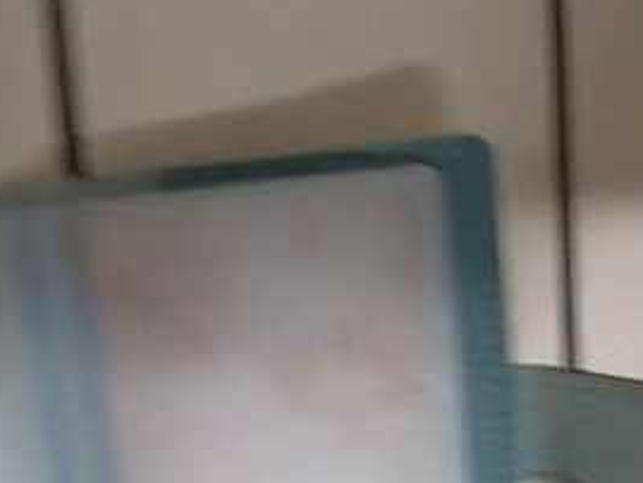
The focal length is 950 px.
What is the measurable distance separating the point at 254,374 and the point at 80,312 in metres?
0.034

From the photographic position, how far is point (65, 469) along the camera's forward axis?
0.531 ft

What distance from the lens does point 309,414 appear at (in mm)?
178

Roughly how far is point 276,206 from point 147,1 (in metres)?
0.043

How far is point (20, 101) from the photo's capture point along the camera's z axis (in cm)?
16.2

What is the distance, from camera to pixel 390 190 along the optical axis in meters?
0.187

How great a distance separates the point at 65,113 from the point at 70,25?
0.015 meters

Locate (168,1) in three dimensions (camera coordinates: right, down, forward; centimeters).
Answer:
(-2.7, -4.2, 17.1)

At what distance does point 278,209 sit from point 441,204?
34 millimetres

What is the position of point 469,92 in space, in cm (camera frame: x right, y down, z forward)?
(2.9, -2.9, 19.3)

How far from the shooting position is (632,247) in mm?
209

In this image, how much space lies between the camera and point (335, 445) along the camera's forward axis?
0.180 meters

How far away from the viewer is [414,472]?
18.7 centimetres

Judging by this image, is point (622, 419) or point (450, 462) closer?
point (622, 419)

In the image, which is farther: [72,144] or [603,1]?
[603,1]

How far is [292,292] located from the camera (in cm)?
17.9

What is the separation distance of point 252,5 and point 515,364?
8.9cm

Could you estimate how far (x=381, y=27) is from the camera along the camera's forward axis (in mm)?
186

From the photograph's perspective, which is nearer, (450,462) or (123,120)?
(123,120)

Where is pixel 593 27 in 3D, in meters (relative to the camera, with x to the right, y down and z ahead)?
(0.055, -0.043, 0.203)

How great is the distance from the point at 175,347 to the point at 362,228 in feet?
0.143
